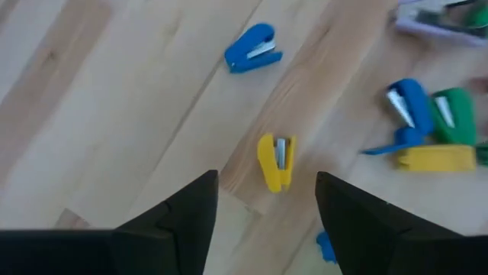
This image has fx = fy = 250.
Is the yellow stapler at (275,150) at a distance of more than 12 cm from the gripper's fingertips, in a straight line? Answer: Nope.
If the robot picked up the blue stapler at (249,54) and carried it over to the yellow stapler at (275,150), would it move up or down in the image? Answer: Down.
Quick check: if the gripper pushes 11 cm straight ahead, do the fingertips stop short of the blue stapler at (249,54)? Answer: Nope.
